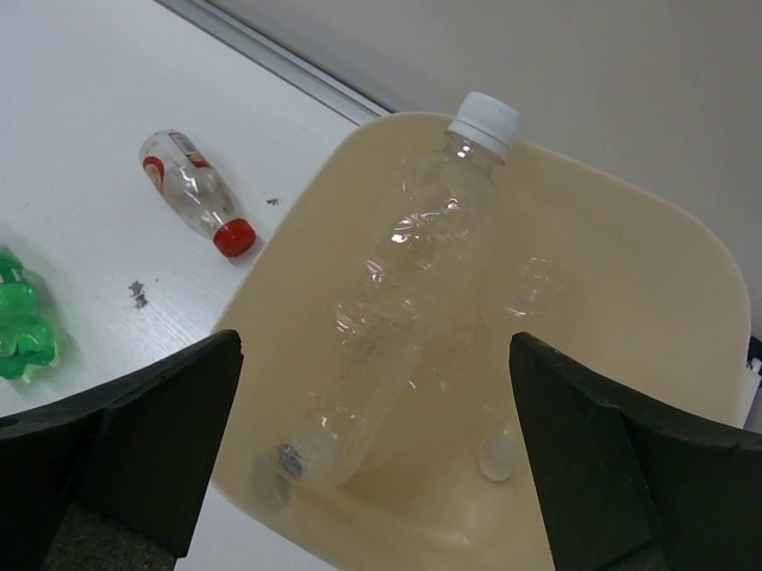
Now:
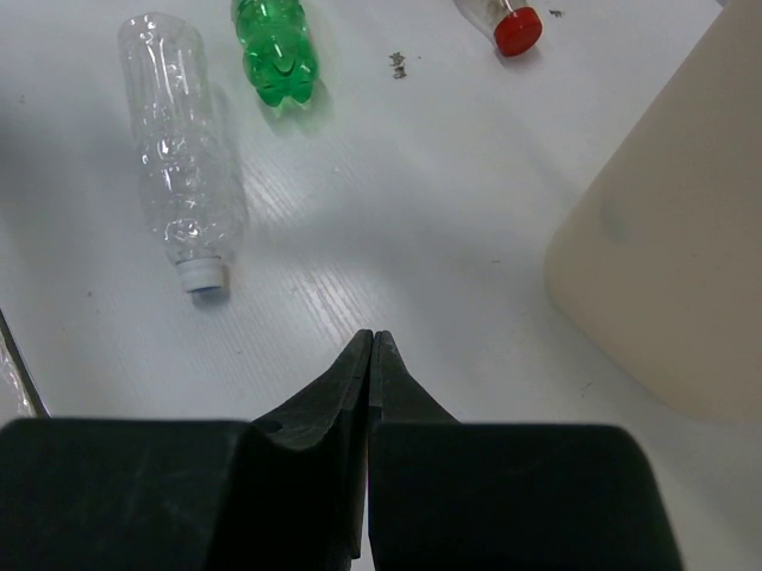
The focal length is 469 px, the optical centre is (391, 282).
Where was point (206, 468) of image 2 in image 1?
on the gripper
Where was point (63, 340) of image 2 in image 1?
out of view
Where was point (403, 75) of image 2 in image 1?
[144, 303]
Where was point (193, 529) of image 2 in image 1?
on the gripper
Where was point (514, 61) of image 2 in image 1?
[241, 258]
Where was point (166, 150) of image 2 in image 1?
out of view
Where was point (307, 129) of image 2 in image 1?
[60, 384]
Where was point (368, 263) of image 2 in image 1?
hidden
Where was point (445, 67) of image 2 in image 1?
[182, 282]
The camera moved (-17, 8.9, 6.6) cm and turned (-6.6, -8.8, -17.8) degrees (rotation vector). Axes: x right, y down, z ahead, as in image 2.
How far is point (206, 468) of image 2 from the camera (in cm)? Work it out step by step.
In image 1: it moves with the camera, so can't triangulate
Estimated depth ≈ 3.1 cm
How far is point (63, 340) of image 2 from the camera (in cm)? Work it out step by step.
In image 1: out of view, so can't triangulate
Estimated depth ≈ 34.6 cm
